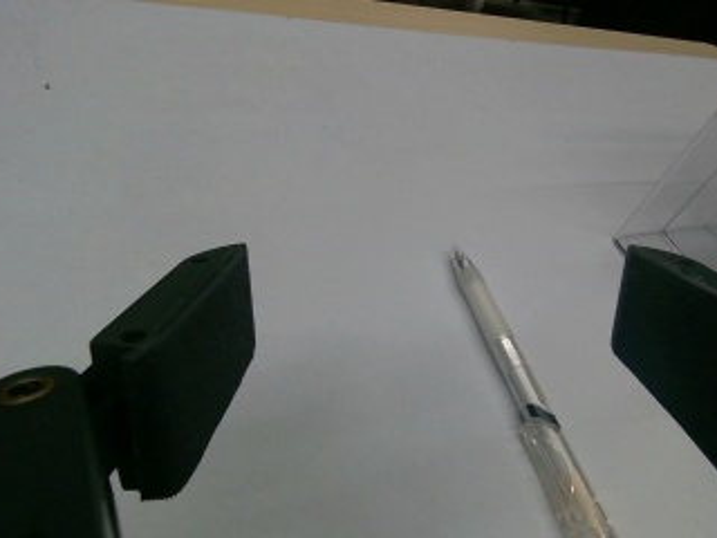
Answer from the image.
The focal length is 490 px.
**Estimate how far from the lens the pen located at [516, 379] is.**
About 195 millimeters

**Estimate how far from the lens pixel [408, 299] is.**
About 221 millimeters

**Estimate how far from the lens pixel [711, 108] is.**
About 423 millimeters

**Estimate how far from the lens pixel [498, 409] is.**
About 193 millimeters

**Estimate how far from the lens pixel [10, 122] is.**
About 252 millimeters

